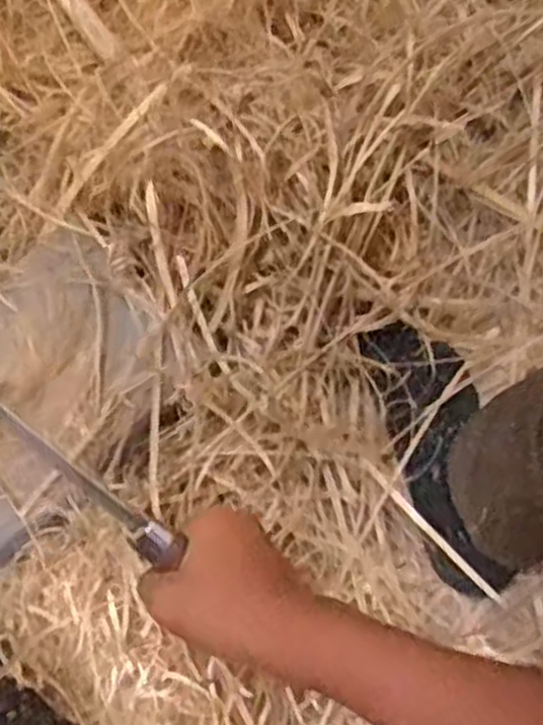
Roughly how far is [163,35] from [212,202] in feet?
0.686

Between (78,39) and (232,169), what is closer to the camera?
(232,169)

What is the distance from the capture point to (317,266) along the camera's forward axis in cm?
65.6

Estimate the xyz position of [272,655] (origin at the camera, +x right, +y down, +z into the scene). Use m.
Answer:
(0.000, 0.155, 0.446)

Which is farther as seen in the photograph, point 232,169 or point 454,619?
point 454,619

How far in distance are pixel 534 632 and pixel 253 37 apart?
56.9 centimetres

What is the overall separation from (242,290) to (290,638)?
0.308 metres

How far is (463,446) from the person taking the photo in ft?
2.119

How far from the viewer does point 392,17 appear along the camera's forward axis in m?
0.690

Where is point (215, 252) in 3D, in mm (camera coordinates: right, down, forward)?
(-46, -90, 649)

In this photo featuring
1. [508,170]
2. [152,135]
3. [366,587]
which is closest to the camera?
[152,135]

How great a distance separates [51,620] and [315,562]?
0.724 feet

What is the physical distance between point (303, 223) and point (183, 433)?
200 millimetres

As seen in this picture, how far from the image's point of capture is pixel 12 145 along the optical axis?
72.1 centimetres

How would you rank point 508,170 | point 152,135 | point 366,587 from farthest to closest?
point 508,170 > point 366,587 > point 152,135

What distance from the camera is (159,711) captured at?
65.8cm

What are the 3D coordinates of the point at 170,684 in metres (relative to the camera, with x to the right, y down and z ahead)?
(-0.080, 0.253, 0.657)

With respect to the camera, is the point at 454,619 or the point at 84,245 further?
the point at 454,619

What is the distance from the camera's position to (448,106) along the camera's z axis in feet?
2.395

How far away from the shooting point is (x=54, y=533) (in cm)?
65.5

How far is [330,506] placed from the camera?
698 millimetres

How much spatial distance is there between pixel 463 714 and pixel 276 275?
0.365m

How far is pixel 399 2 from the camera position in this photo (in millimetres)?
704
